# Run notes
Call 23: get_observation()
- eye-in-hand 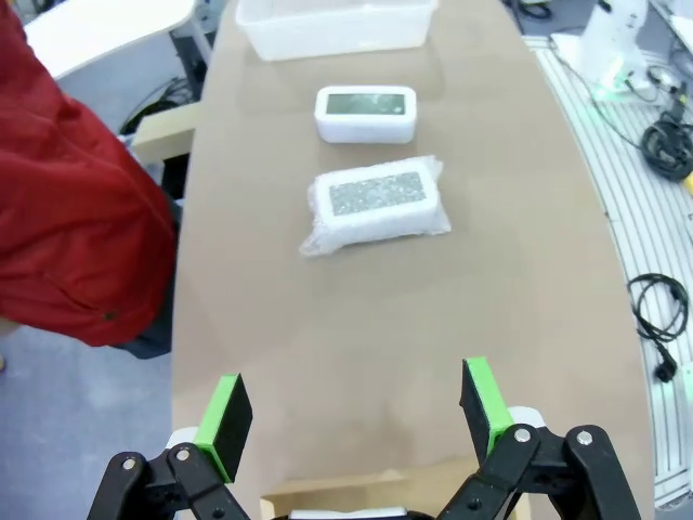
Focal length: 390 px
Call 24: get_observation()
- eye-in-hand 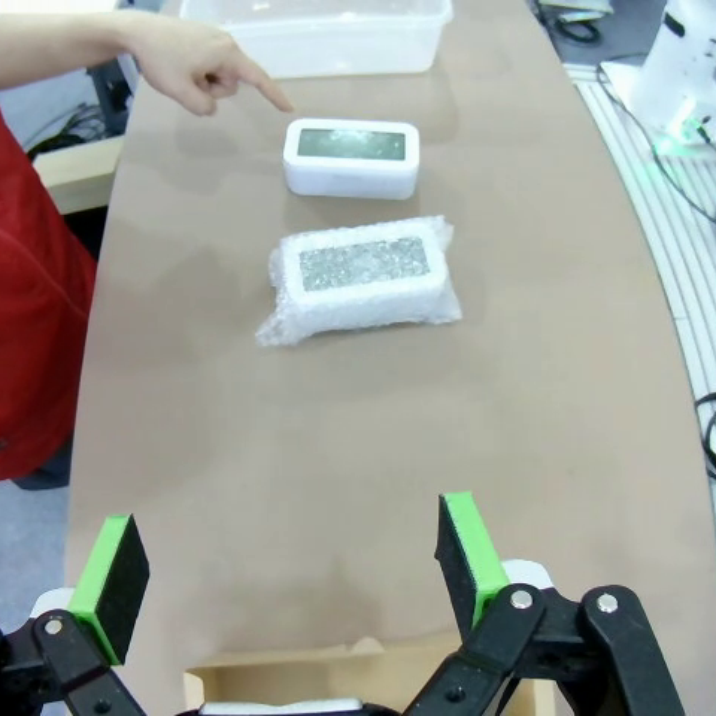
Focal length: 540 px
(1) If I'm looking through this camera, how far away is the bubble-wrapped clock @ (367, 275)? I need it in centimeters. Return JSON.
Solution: {"result_cm": 44.8}
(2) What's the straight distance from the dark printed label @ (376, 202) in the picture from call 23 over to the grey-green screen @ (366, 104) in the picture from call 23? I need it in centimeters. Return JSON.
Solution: {"result_cm": 16.3}
